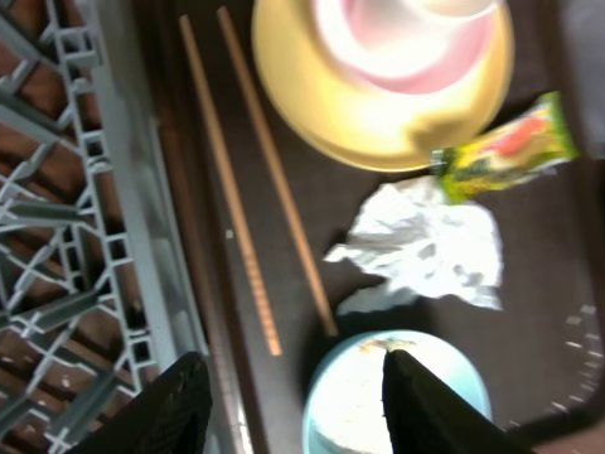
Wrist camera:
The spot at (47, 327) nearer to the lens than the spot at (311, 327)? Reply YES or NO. YES
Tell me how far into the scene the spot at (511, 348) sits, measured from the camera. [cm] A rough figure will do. 32 cm
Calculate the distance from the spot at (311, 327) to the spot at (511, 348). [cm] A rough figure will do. 16 cm
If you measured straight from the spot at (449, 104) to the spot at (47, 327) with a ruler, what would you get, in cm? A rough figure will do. 29 cm
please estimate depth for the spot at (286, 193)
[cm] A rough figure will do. 29 cm
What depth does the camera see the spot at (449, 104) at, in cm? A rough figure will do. 30 cm
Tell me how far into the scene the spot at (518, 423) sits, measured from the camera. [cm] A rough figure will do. 32 cm
